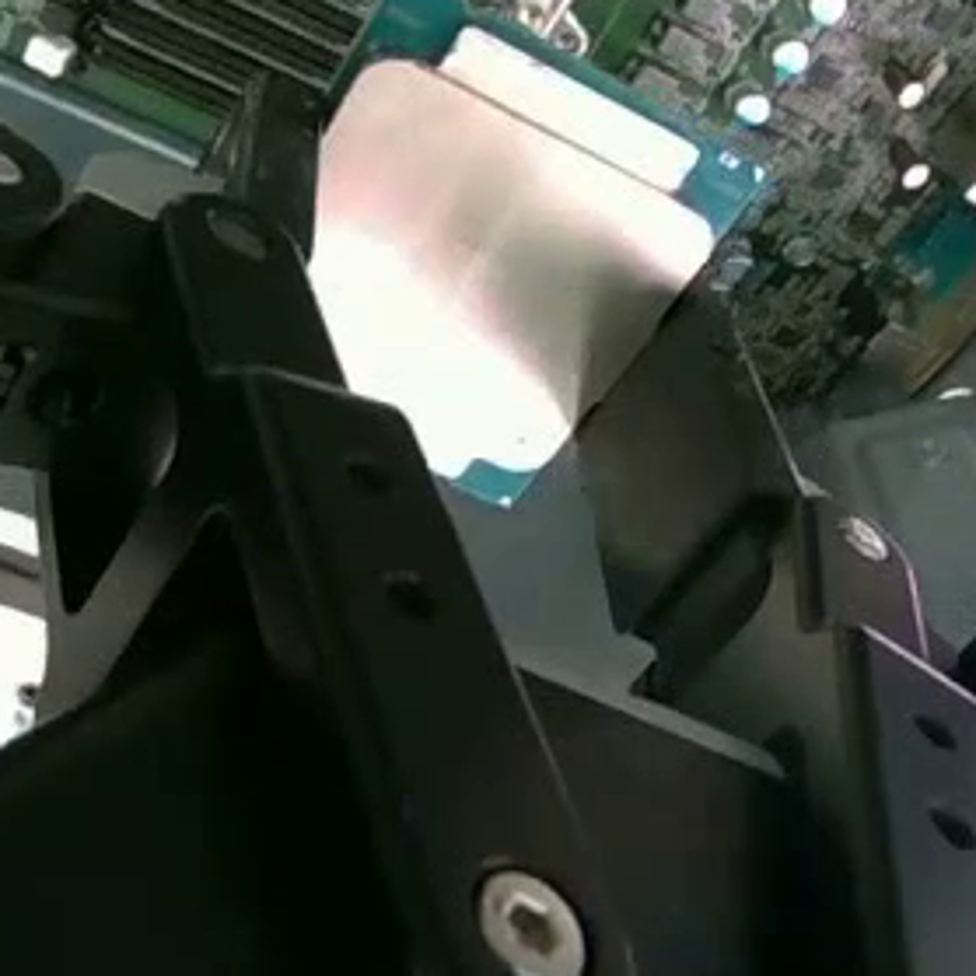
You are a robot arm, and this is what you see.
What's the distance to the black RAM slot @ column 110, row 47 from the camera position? 320 millimeters.
